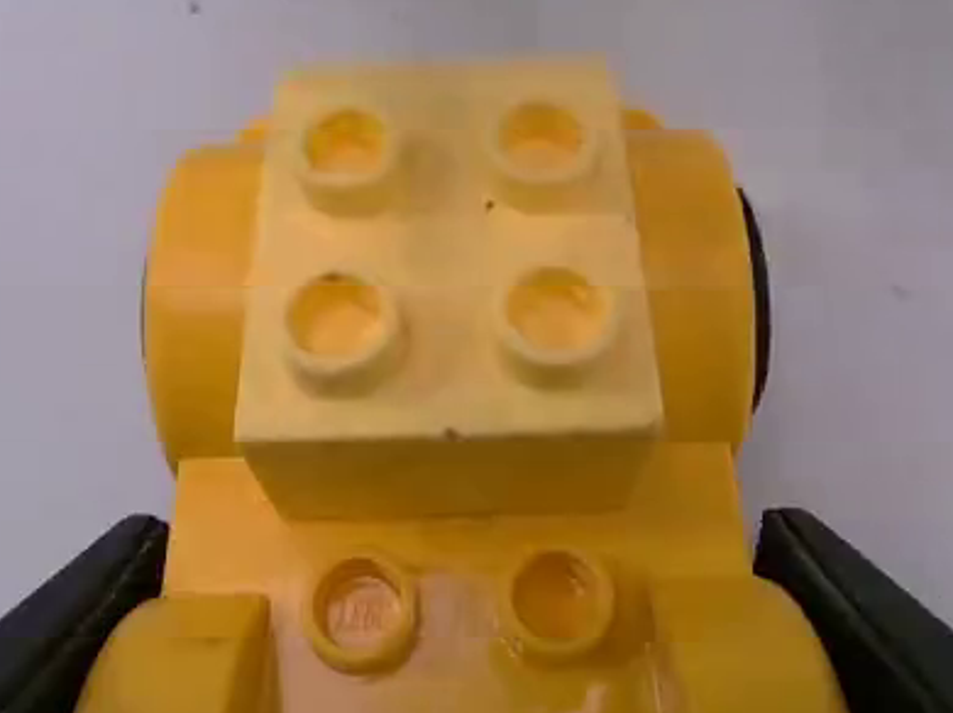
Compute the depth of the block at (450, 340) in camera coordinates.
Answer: Approximately 7.5 centimetres.
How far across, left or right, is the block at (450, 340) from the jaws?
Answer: Left 0.2 centimetres.
